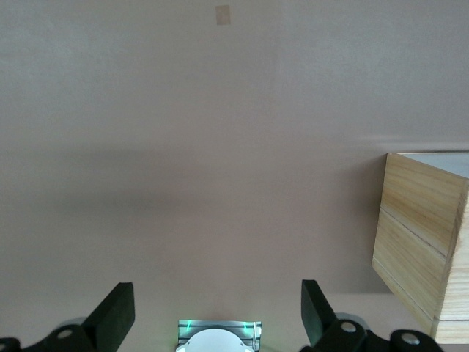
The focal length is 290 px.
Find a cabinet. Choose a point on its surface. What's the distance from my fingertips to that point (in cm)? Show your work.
Where the fingertips would meet: at (218, 286), depth ≈ 16.4 cm
Cabinet: at (418, 235), depth ≈ 47.2 cm
Ahead = object depth - fingertip depth = 47.2 - 16.4 = 30.8 cm
Right of the fingertips ≈ 31.5 cm
Down from the fingertips ≈ 3.2 cm
Straight-line distance = √(ahead² + right² + down²) = √(30.8² + 31.5² + 3.2²) = 44.2 cm
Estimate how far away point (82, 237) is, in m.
0.593
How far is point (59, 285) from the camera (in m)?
0.625
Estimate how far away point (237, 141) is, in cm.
54.1
